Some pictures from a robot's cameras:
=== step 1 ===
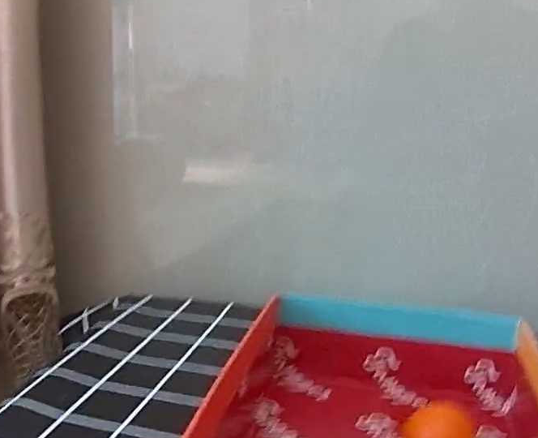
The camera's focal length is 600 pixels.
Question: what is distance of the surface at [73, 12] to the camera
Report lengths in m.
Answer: 0.58 m

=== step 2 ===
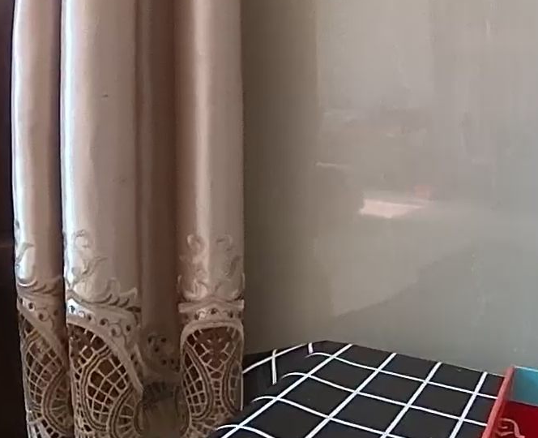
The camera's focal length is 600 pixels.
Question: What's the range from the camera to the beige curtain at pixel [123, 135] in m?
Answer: 0.48 m

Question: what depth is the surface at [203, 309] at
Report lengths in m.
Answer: 0.53 m

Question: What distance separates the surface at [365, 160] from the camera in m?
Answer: 0.53 m

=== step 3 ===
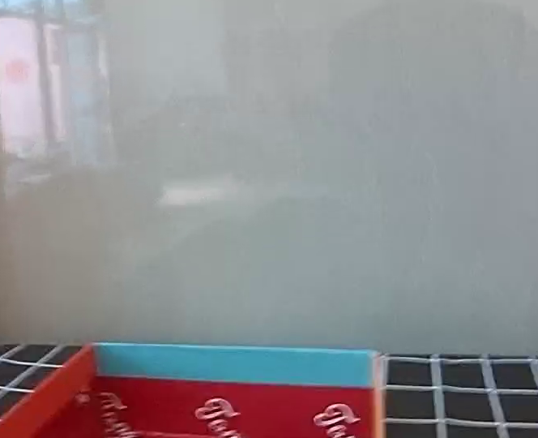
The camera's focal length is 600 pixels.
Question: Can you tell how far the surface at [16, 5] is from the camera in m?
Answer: 0.51 m

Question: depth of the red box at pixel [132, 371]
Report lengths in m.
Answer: 0.34 m

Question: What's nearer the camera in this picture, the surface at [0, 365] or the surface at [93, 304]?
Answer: The surface at [0, 365]

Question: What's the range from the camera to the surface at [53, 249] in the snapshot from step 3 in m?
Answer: 0.54 m

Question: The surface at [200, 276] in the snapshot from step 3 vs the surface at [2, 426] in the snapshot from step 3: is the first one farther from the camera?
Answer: Yes

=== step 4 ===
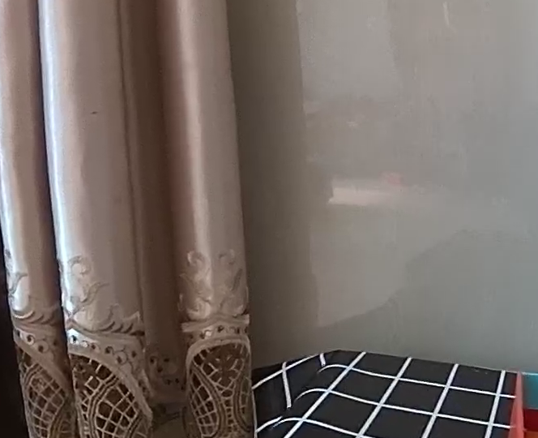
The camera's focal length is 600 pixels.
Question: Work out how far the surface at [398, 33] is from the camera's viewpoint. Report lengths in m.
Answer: 0.49 m

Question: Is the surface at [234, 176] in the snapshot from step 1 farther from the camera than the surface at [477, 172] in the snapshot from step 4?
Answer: Yes

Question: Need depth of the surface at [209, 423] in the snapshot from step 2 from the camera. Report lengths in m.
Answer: 0.53 m

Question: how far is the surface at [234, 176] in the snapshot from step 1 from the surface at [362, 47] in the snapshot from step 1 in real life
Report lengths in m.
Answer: 0.17 m

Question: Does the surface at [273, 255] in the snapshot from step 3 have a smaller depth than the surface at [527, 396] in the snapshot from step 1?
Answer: No

